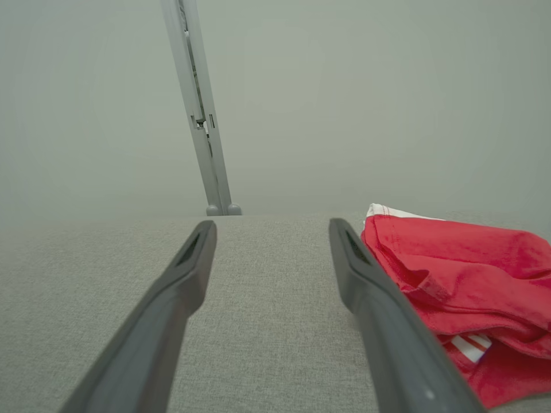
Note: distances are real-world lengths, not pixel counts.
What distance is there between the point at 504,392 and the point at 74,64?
0.983m

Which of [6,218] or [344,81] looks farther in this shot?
[6,218]

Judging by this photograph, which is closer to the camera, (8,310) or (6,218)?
(8,310)

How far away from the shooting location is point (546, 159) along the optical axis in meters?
0.697

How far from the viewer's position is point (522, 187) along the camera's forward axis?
733mm

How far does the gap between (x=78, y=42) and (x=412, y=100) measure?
834 mm

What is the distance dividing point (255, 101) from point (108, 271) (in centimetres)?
51.8

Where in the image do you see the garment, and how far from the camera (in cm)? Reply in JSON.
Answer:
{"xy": [491, 299], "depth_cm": 19.3}

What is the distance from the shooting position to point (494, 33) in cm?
59.7

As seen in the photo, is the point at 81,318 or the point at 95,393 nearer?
the point at 95,393

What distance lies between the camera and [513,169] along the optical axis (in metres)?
0.716

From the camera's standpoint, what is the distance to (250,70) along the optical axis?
2.213 ft

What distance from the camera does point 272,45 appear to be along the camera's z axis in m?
0.647

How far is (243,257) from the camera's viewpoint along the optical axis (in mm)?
365

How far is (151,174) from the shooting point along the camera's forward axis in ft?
2.691

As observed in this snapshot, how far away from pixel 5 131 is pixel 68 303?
825mm

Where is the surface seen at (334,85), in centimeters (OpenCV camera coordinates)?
(14.0, -28.6, 67.2)

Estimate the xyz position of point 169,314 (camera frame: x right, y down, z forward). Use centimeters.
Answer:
(-2.6, 2.7, 7.0)
